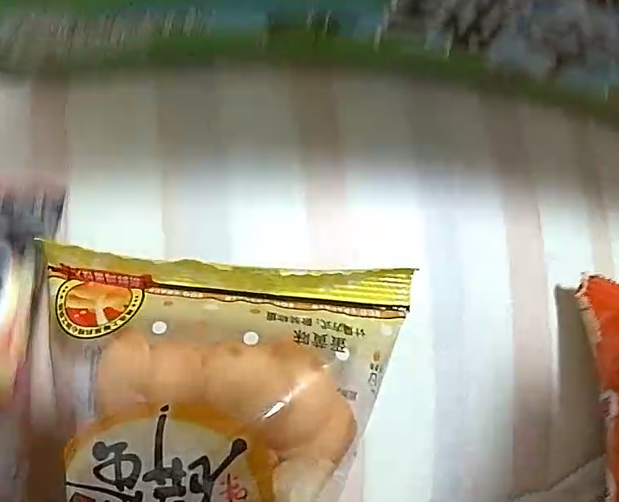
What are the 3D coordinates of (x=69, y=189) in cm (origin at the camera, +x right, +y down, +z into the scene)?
(-6.5, -2.0, 12.9)

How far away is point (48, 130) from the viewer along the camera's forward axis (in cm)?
13.1

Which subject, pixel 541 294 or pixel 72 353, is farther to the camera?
pixel 541 294

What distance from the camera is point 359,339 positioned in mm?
112

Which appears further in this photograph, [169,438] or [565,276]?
[565,276]

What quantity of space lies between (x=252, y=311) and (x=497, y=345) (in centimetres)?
8.0

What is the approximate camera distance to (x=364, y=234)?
142 millimetres

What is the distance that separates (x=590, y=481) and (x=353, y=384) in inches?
3.99

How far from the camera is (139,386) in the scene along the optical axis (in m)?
0.095

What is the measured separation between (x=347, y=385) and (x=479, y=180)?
0.083 metres

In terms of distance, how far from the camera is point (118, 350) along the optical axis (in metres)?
0.098

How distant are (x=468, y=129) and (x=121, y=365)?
0.127 meters

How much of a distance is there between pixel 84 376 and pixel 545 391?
0.135 meters

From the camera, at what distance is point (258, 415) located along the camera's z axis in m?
0.098

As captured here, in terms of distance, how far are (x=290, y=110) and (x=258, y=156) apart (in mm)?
18

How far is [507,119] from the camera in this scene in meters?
0.162

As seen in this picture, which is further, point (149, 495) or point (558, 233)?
point (558, 233)

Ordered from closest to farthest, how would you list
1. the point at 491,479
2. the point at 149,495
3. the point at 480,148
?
the point at 149,495
the point at 491,479
the point at 480,148

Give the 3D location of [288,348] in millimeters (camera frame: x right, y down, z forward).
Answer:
(-4, 20, 105)

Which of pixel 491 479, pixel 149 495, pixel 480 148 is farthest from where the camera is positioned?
pixel 480 148

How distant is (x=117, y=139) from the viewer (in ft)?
0.438

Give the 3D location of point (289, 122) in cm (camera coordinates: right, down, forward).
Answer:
(-0.4, -3.7, 14.4)

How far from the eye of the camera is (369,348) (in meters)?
0.113
